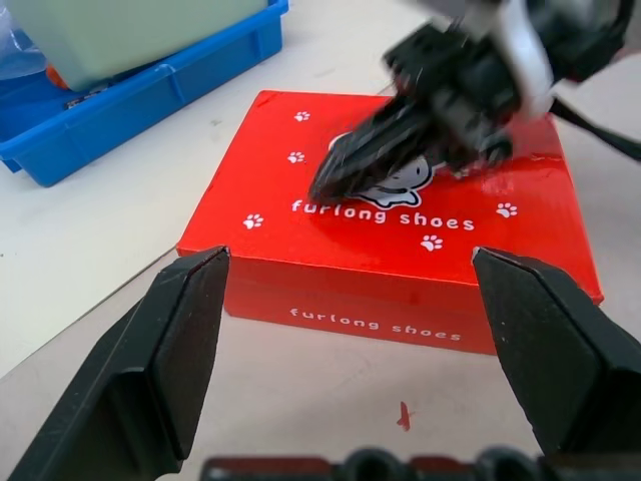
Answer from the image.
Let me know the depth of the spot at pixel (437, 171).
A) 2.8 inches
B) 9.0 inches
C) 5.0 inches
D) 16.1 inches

B

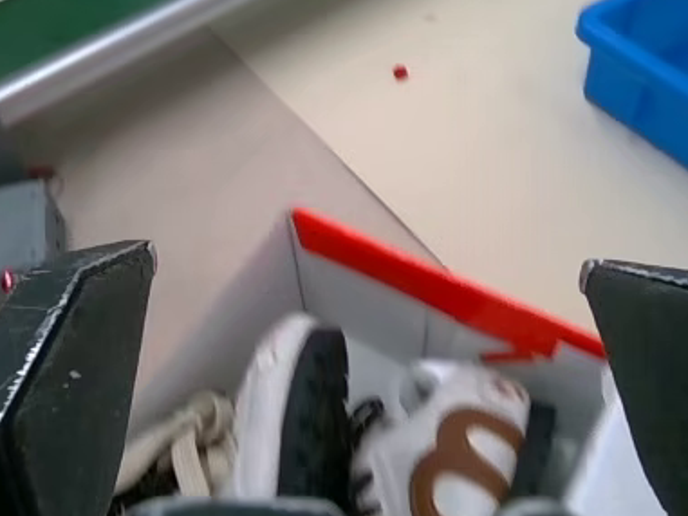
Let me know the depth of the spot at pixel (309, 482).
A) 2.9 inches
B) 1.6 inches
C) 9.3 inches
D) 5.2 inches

C

